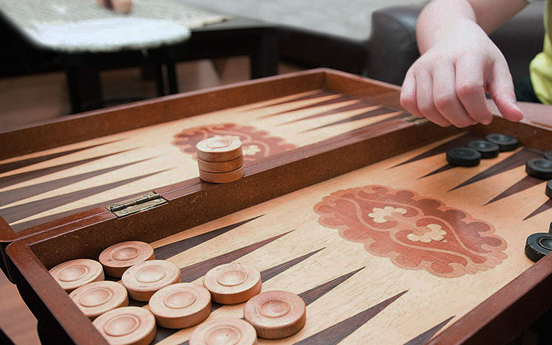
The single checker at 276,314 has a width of 31 mm.
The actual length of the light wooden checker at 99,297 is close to 28 mm.
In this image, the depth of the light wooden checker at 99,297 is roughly 380 mm.
